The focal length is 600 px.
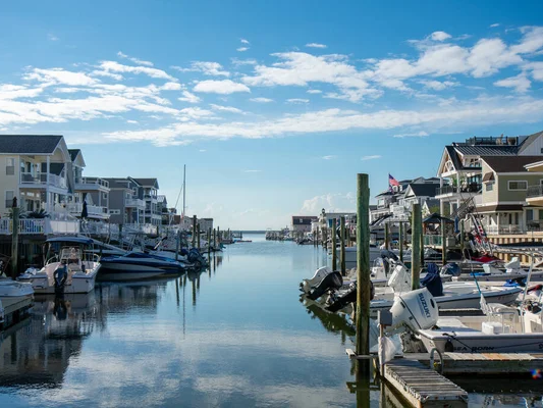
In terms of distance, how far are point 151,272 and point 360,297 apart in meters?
34.0

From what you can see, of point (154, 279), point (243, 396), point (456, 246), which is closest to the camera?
point (243, 396)

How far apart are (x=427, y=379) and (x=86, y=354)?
1084 cm

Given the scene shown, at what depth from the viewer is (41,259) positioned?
41.7 m

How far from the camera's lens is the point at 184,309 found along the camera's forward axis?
1173 inches

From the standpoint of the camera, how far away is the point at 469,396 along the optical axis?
47.4ft

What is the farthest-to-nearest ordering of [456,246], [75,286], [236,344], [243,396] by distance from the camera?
1. [456,246]
2. [75,286]
3. [236,344]
4. [243,396]

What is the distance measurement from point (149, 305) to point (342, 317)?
1045 cm

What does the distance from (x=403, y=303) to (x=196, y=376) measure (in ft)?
20.2

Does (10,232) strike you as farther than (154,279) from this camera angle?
No

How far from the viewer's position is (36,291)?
32838 millimetres

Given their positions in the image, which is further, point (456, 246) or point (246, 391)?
point (456, 246)

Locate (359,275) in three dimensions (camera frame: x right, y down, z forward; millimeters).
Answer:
(2401, 1970, 16577)

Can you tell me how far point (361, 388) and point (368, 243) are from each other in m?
4.04

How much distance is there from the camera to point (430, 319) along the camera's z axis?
17145 millimetres

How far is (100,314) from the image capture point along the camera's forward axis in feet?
89.1

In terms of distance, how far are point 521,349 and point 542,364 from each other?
0.78m

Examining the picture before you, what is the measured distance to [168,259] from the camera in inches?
2020

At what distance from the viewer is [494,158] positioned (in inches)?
2239

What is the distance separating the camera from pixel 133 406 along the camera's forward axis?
45.5 feet

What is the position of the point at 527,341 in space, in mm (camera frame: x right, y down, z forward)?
(6792, 3641, 16139)

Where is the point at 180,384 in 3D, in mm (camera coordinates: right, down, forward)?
(-2373, 4705, 15734)

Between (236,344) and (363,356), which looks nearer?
(363,356)
